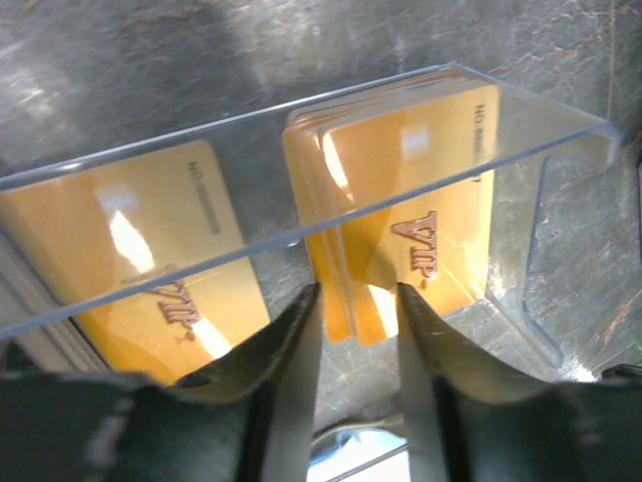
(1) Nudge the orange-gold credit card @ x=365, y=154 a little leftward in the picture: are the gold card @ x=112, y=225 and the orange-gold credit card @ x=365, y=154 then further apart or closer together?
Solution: closer together
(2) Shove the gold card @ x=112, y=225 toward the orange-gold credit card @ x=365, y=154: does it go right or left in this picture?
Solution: right
